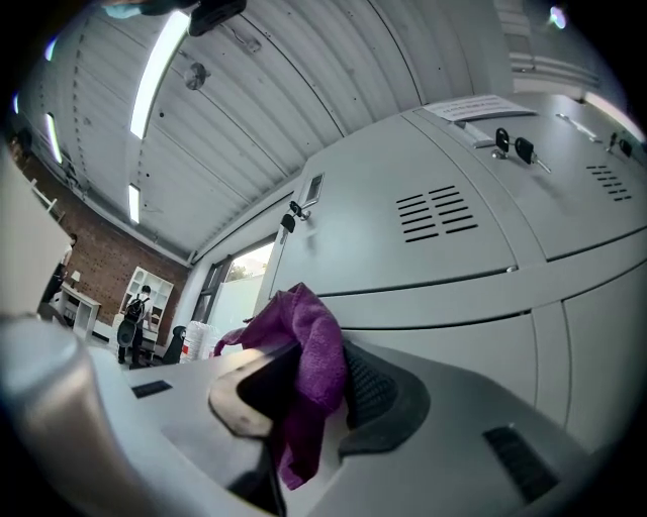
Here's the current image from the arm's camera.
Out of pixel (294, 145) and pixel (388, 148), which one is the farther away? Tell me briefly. Between pixel (294, 145) and pixel (388, 148), the more distant from the lens is pixel (294, 145).
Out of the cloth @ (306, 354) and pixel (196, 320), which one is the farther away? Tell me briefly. Between the cloth @ (306, 354) and pixel (196, 320), the more distant from the lens is pixel (196, 320).
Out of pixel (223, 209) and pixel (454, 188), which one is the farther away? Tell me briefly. Between pixel (223, 209) and pixel (454, 188), the more distant from the lens is pixel (223, 209).
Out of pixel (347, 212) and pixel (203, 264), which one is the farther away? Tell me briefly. Between pixel (347, 212) and pixel (203, 264), the more distant from the lens is pixel (203, 264).
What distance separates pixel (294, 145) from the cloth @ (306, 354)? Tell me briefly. The Euclidean distance from pixel (294, 145) to the cloth @ (306, 354) measures 168.4 centimetres.
